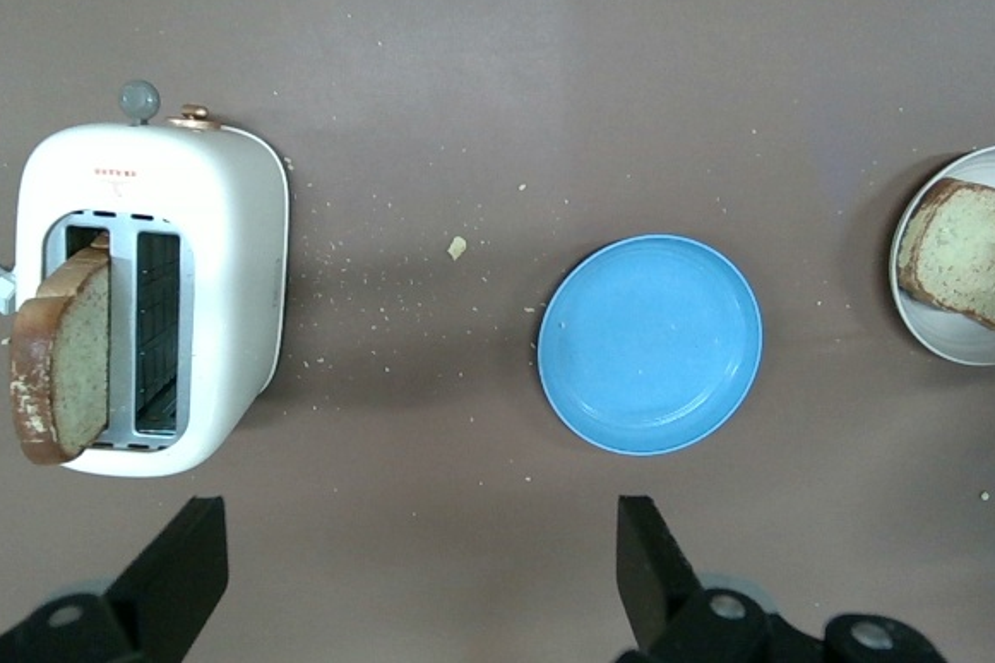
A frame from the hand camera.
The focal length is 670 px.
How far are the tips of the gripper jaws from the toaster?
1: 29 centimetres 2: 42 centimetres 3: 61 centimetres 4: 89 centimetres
1
